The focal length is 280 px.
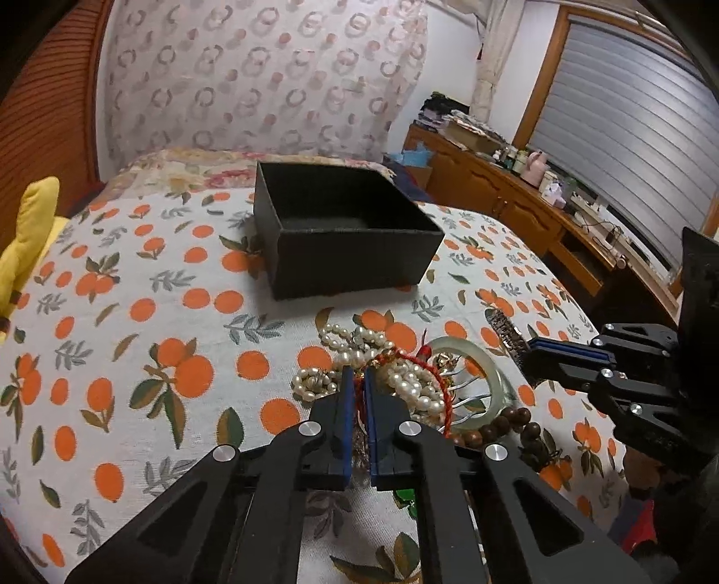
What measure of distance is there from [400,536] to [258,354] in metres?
0.130

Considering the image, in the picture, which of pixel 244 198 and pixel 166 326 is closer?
pixel 166 326

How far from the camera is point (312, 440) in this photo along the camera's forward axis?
0.073 metres

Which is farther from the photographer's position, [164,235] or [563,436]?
[164,235]

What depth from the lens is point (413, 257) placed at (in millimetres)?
212

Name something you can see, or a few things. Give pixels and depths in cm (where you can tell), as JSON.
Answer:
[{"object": "pale jade bangle", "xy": [477, 369]}, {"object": "patterned curtain", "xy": [252, 81], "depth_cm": 129.2}, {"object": "red cord bracelet", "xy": [433, 371]}, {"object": "yellow plush toy", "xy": [27, 234]}]

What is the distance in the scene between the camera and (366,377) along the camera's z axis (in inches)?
4.44

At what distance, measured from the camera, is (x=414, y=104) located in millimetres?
1815

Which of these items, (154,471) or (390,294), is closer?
(154,471)

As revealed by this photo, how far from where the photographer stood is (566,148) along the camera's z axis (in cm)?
124.1

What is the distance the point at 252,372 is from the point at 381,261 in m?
0.117

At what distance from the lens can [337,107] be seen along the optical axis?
1.656 m

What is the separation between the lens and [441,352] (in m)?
0.195

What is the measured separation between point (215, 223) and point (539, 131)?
7.192ft

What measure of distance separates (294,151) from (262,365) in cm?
211.2

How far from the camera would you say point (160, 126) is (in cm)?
122.0

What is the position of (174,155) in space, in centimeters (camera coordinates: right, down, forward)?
(-84.2, -68.8, 90.9)

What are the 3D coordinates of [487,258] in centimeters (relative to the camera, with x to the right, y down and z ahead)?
(16.8, -6.3, 33.2)
